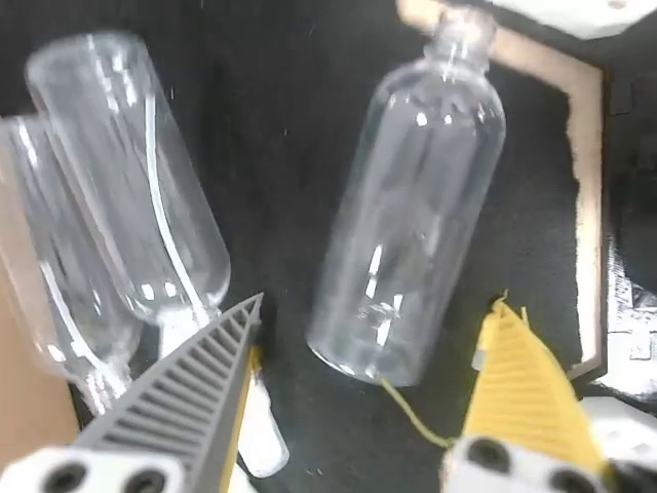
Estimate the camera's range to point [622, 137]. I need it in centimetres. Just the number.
15.7
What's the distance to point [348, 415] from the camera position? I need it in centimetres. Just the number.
19.8
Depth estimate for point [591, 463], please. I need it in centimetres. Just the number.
7.7
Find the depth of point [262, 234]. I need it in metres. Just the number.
0.197
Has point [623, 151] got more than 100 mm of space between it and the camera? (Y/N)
Y
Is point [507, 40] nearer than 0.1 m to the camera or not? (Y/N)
N
